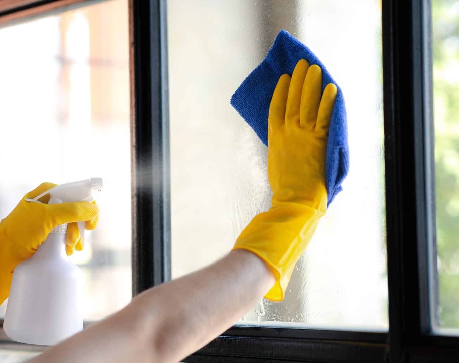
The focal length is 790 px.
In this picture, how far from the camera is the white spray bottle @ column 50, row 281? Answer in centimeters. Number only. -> 101.6
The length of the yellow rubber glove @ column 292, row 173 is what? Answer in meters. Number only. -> 0.273
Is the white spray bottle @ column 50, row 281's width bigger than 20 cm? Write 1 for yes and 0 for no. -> 0
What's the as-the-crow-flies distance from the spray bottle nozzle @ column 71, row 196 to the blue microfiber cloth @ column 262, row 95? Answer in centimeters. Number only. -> 29.1
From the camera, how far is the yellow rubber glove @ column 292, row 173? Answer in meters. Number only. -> 0.909
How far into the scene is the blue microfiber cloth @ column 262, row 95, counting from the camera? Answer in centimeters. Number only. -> 96.7
